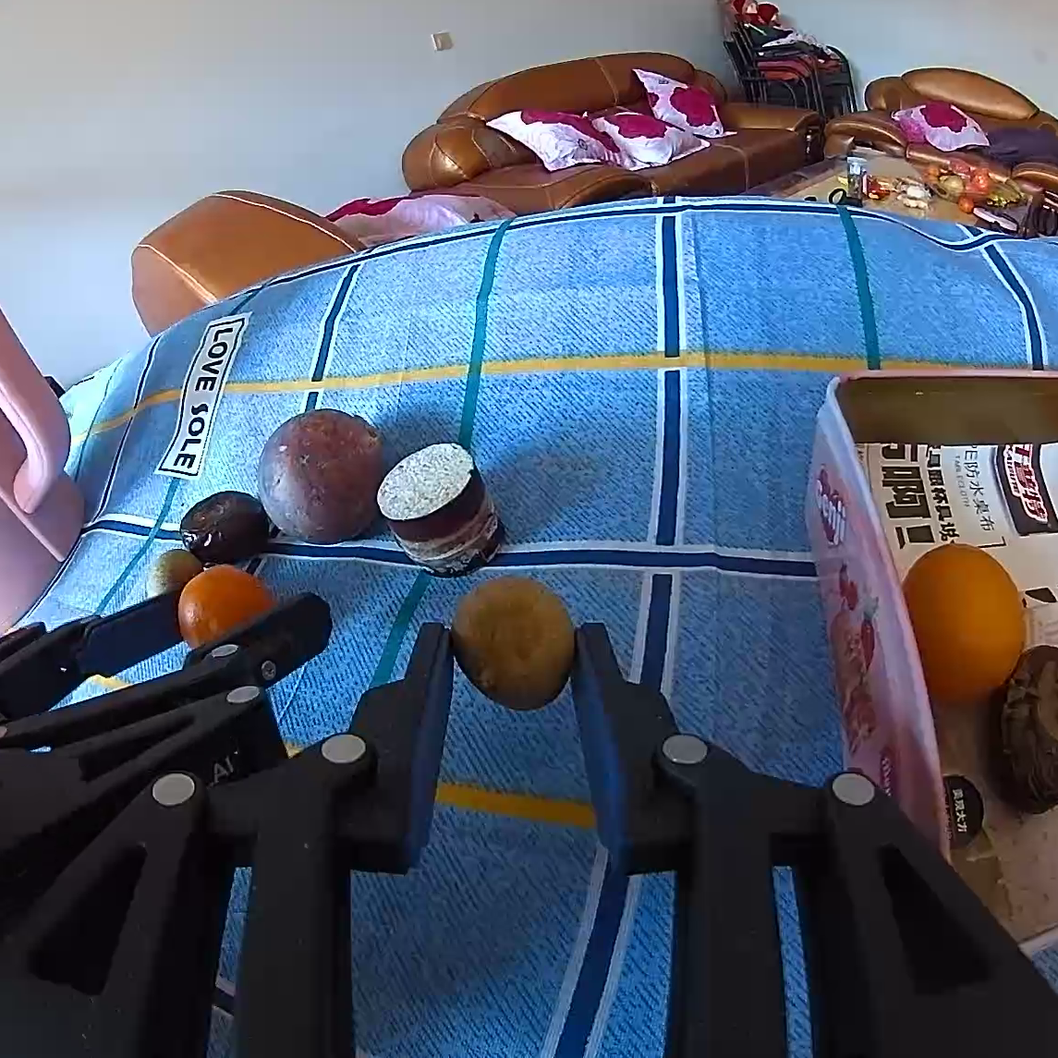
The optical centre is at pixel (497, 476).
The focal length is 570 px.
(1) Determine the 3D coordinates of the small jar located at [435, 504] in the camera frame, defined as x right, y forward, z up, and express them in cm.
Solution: (-2.1, 16.8, -0.3)
